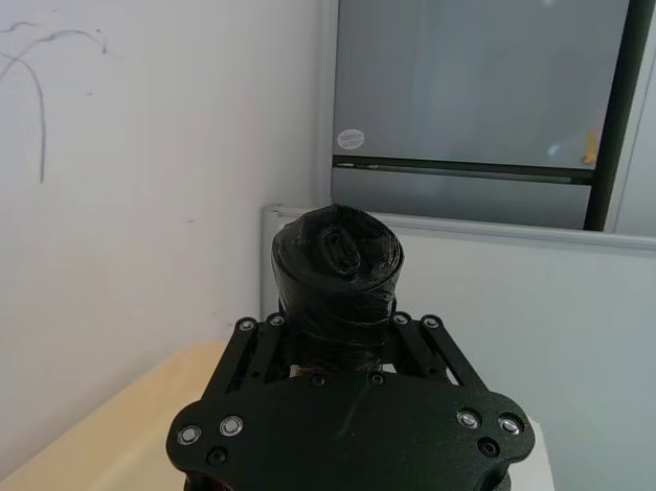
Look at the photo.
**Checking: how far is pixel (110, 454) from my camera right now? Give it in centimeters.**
From where the picture was taken, pixel (110, 454) is about 42.7 cm away.

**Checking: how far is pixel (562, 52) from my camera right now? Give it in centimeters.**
From where the picture was taken, pixel (562, 52) is about 118.1 cm away.

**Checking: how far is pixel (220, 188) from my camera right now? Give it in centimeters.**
From where the picture was taken, pixel (220, 188) is about 60.1 cm away.

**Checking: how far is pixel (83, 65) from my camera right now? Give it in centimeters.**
From where the picture was taken, pixel (83, 65) is about 35.6 cm away.

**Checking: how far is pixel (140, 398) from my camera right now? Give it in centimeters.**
From where the picture was taken, pixel (140, 398) is about 49.7 cm away.

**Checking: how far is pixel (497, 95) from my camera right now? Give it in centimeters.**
From where the picture was taken, pixel (497, 95) is about 122.6 cm away.

